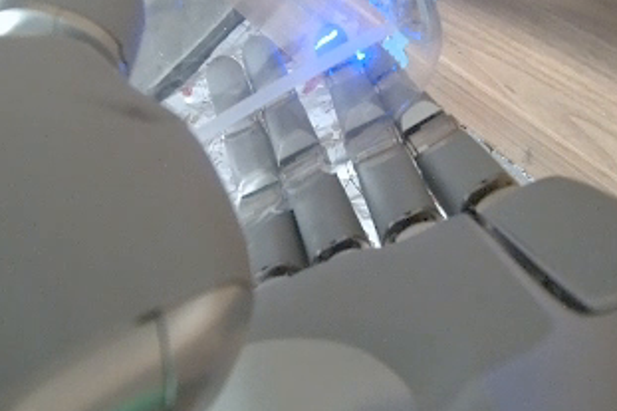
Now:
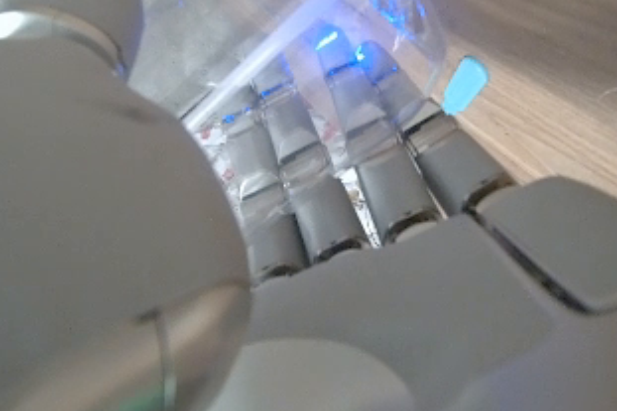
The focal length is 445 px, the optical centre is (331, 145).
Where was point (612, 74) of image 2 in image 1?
out of view
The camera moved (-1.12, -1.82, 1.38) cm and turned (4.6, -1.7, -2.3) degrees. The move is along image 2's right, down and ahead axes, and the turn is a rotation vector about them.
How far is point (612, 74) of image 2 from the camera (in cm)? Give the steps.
In image 1: out of view, so can't triangulate
Depth ≈ 13.7 cm
